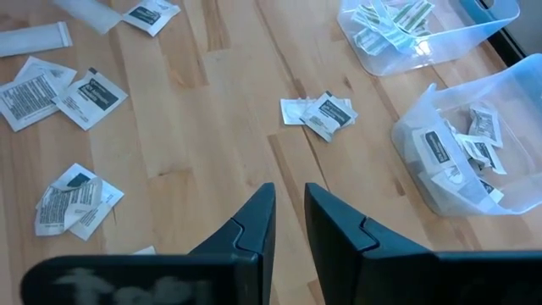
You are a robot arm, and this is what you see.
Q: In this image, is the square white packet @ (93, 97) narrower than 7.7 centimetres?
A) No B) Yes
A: B)
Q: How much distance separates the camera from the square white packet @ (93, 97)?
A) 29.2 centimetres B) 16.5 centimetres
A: A)
